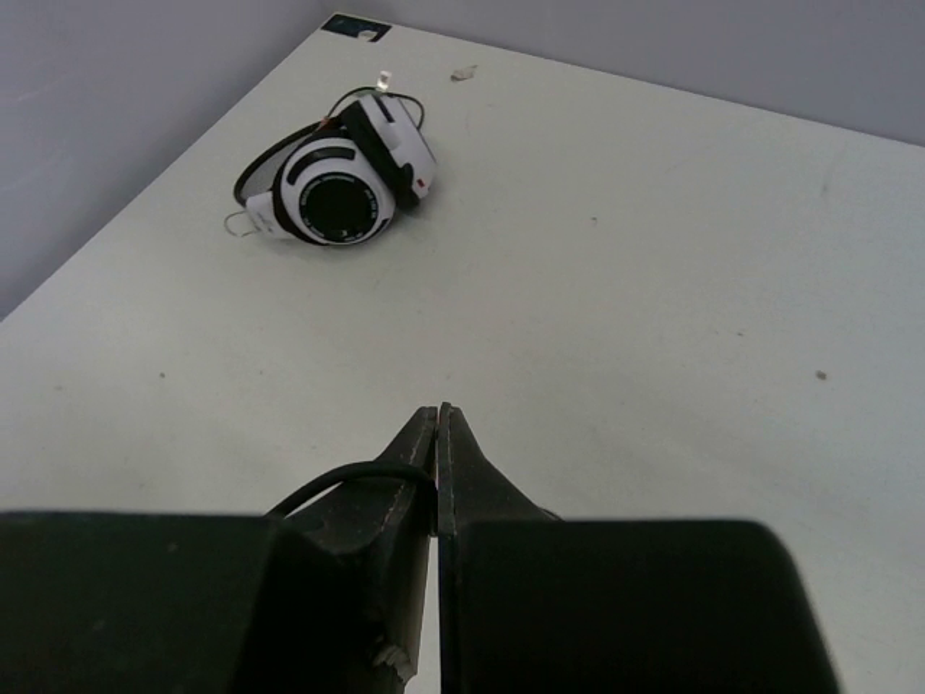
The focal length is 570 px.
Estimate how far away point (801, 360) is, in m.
0.373
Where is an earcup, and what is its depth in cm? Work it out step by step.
Pixel: (354, 119)
Edge pixels: (348, 105), (416, 205)
Apparent size = sqrt((416 - 348)^2 + (205 - 105)^2) = 121 px
True size: about 9.8 cm
Depth = focal length * true size / apparent size = 570 * 9.8 / 121 = 46.2 cm
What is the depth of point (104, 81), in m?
0.617
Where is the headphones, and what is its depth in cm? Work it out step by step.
Pixel: (328, 187)
Edge pixels: (310, 126), (383, 229)
Apparent size = sqrt((383 - 310)^2 + (229 - 126)^2) = 126 px
True size: about 10.4 cm
Depth = focal length * true size / apparent size = 570 * 10.4 / 126 = 47.0 cm
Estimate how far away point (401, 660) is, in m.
0.075
